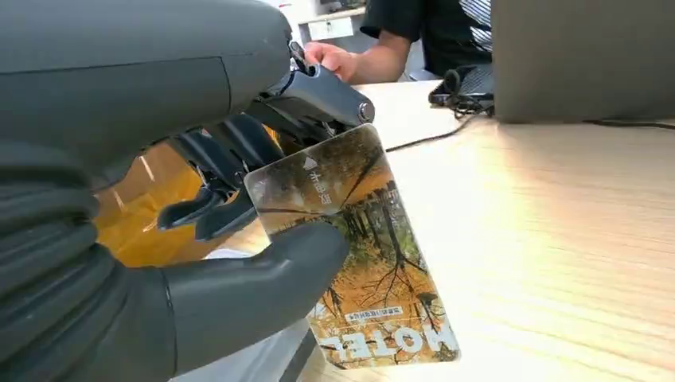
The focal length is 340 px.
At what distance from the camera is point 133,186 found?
27.4 centimetres

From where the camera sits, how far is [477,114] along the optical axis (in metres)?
0.381
